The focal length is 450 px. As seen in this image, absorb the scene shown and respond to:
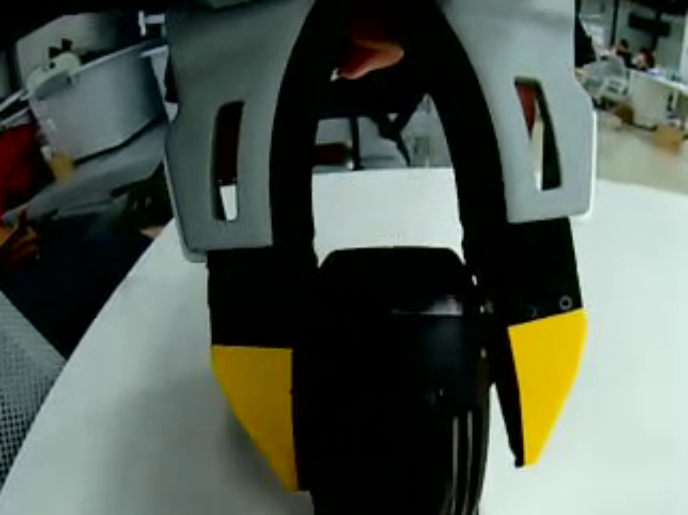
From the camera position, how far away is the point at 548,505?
131 millimetres

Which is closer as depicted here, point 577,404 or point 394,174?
point 577,404

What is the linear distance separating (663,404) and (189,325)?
257 millimetres

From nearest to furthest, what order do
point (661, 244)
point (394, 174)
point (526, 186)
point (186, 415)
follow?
point (526, 186) < point (186, 415) < point (661, 244) < point (394, 174)

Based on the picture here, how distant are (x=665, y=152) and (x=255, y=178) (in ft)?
13.658

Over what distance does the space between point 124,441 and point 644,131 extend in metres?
4.672

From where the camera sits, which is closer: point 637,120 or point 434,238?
point 434,238

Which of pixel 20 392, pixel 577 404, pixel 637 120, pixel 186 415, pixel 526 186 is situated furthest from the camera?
pixel 637 120

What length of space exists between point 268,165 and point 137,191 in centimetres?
110.6

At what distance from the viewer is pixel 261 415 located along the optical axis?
11.2 cm

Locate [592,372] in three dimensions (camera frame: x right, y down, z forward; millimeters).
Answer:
(118, 50, 186)

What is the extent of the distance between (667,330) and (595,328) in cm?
5.0

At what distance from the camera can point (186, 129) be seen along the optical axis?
0.104 metres

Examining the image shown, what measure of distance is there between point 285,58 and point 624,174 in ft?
10.448

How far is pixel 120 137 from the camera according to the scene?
3.589 ft

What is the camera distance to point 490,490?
14.0cm

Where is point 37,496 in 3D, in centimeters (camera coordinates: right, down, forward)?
(-15.0, 9.6, 15.5)

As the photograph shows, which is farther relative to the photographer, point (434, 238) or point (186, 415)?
point (434, 238)

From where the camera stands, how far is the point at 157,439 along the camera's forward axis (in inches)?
7.09

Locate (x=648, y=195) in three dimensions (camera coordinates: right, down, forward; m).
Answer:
(0.307, -0.086, 0.396)

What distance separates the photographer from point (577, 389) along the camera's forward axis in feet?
0.584

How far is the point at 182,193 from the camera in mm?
107

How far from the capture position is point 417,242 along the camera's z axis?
0.317 meters
